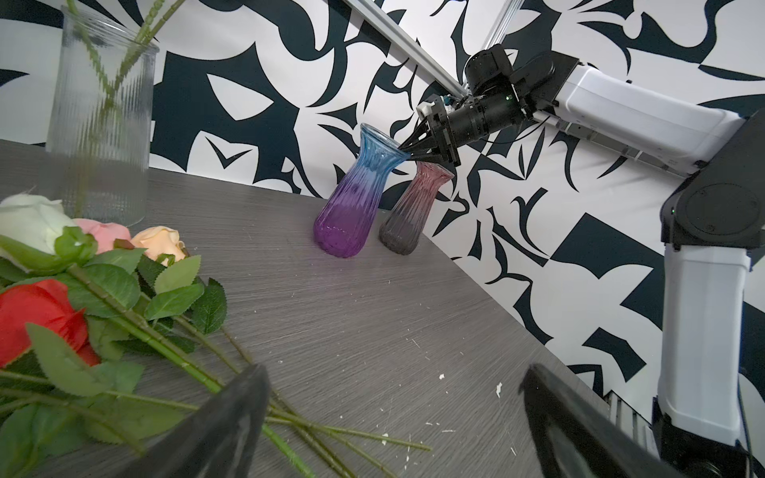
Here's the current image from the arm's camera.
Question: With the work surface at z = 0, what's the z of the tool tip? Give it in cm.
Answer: 19.1 centimeters

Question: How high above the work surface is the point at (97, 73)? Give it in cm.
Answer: 15.9 centimeters

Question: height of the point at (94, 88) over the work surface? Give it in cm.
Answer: 14.5 centimeters

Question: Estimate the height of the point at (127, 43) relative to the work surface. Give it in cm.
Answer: 19.5 centimeters

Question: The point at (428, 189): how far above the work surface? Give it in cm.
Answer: 16.3 centimeters

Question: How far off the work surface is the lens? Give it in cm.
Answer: 26.5 centimeters

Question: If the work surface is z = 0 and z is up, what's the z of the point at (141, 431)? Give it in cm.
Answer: 0.0 centimeters

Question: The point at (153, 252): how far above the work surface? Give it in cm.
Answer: 4.1 centimeters

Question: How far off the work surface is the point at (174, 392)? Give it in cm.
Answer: 0.0 centimeters

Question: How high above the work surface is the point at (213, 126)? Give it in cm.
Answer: 8.3 centimeters

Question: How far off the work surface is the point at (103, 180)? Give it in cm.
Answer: 5.4 centimeters

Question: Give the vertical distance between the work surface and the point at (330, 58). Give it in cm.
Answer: 29.2 centimeters

